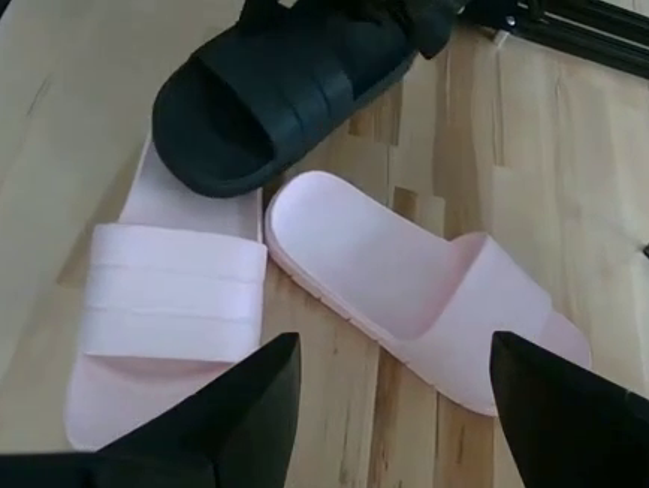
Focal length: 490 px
If x runs from the photo's left edge rightward, is the slanted pink slide at (428, 291)'s x minus the black slide at (278, 80)'s x negative?
A) yes
B) no
Answer: B)
Which gripper side, left or right, should face the black slide at (278, 80) for a sideways push, as the camera sees it?
A) left
B) right
Answer: A)
If someone looks at a mirrored copy of this photo, which side, right or left, should they search for the slanted pink slide at (428, 291)?
A) left
B) right
Answer: A)
If pixel rows were numbered from the bottom of the photo upward, which of the slanted pink slide at (428, 291) or the black slide at (278, 80) would sit on a lower-numbered row?
A) the black slide
B) the slanted pink slide
Answer: B)
